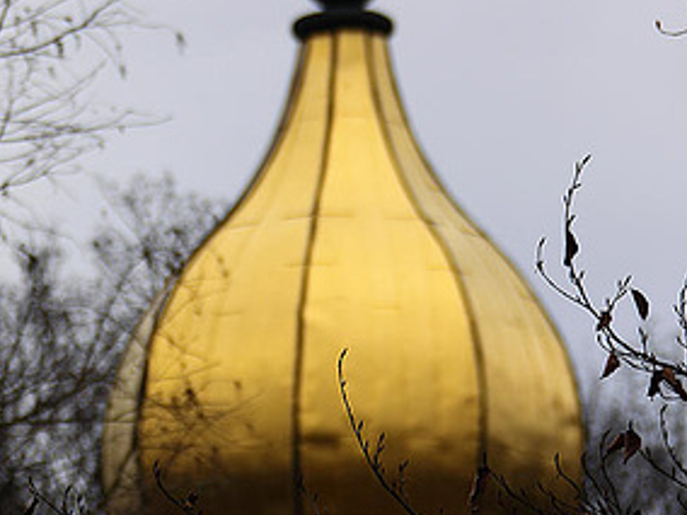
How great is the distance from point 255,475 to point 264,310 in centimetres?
140

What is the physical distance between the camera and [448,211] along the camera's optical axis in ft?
116

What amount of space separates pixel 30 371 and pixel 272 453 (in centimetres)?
919

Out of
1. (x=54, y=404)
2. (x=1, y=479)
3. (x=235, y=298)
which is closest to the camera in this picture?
(x=54, y=404)

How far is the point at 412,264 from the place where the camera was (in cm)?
3366

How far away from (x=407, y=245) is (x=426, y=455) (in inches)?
94.6

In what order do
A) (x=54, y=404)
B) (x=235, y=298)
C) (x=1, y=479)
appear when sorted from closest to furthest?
1. (x=54, y=404)
2. (x=1, y=479)
3. (x=235, y=298)

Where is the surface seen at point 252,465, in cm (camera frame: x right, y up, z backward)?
(-58, -134, -3218)

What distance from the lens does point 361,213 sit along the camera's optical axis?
34500 millimetres

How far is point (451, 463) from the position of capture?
32113mm

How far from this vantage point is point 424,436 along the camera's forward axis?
3205 centimetres

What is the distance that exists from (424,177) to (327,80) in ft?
3.99

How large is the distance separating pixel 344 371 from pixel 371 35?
234 inches

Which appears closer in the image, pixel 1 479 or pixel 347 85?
pixel 1 479

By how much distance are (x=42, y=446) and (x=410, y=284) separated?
10.5 ft

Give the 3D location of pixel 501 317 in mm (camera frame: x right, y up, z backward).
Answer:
(1066, -407, -33662)

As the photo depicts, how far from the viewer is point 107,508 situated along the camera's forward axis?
30551 mm

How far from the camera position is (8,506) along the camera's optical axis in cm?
3477

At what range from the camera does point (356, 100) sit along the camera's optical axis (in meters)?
36.5

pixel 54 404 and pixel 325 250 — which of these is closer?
pixel 54 404

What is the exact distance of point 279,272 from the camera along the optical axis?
33416 mm

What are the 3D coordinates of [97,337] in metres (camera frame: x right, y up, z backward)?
(-1.41, -0.46, -28.62)
